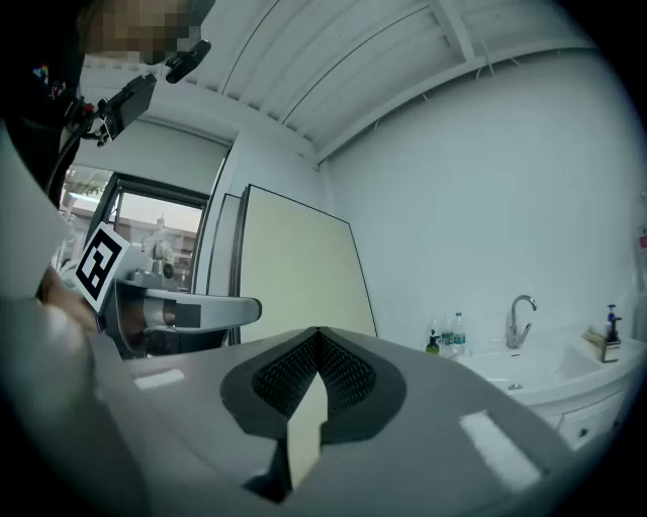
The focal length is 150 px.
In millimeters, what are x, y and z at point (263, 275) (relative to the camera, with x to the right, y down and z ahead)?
(-295, 95, 721)

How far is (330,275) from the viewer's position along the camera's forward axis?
38.73 inches

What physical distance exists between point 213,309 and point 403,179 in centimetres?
129.9

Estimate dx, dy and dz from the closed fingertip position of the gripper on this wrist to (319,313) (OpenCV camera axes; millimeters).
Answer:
(-12, 271, 720)

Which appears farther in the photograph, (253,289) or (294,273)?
(294,273)

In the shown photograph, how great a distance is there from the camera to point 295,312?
744 mm

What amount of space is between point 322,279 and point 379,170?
3.374ft

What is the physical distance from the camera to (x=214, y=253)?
71.8cm

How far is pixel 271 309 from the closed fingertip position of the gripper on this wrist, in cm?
65.0

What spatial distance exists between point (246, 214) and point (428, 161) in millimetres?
1265

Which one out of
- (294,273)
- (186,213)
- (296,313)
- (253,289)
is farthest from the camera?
(186,213)

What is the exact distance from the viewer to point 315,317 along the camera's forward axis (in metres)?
0.80

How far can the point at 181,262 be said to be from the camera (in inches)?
39.56

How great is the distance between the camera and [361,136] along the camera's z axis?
134.6 cm

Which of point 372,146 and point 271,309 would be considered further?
point 372,146

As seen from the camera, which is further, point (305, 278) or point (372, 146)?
point (372, 146)

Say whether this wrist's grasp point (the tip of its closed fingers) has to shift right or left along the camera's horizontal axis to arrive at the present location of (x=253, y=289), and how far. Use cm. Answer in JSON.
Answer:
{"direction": "left", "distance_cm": 31.8}

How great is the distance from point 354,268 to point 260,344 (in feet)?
3.67

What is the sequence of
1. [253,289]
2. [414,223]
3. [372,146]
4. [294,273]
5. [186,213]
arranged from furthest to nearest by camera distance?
[372,146] → [186,213] → [414,223] → [294,273] → [253,289]

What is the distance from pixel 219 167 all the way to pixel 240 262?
110.9 centimetres

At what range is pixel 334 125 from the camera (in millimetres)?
1375

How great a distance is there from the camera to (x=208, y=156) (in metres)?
1.07

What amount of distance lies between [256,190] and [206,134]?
1100mm

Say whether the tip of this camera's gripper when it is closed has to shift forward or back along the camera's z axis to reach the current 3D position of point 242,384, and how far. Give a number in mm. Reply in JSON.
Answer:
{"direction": "back", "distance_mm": 62}

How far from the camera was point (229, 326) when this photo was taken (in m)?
0.12

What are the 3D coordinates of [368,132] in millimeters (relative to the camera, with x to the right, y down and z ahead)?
(461, -1261, 1280)

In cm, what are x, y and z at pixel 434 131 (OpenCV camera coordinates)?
(84.6, -94.9, 81.7)
